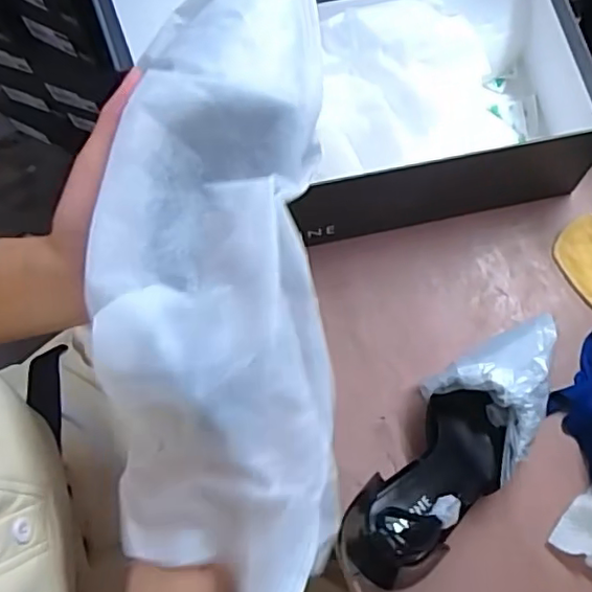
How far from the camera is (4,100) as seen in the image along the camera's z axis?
1275mm

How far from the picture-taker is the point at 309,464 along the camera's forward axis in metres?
0.24

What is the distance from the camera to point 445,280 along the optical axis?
0.50 m

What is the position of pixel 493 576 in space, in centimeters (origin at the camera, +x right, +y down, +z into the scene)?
(14.0, 19.9, 41.8)

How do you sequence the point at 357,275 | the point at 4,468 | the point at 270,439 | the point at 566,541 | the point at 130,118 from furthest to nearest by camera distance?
the point at 357,275 > the point at 566,541 > the point at 4,468 > the point at 130,118 > the point at 270,439

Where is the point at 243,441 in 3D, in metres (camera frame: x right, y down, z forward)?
(-0.021, 0.058, 0.241)

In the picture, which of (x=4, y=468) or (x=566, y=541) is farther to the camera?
(x=566, y=541)

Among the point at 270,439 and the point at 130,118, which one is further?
the point at 130,118

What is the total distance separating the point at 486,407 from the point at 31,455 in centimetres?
30.4

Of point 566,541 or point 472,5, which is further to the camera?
point 472,5

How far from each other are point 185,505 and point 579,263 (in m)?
0.38

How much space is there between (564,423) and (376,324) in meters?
0.16

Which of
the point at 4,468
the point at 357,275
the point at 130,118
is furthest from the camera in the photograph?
the point at 357,275

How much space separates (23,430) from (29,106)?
1.08m

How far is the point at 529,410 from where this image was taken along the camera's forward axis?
40.8 centimetres

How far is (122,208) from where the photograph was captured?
0.940 ft

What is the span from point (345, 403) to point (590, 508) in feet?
0.63

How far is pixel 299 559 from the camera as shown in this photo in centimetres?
23.7

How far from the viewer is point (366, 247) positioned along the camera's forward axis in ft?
1.69

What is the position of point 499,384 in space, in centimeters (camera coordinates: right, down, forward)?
(14.0, 6.1, 41.2)

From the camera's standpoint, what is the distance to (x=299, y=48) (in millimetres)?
312

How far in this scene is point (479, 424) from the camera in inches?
17.52

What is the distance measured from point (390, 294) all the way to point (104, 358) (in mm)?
287
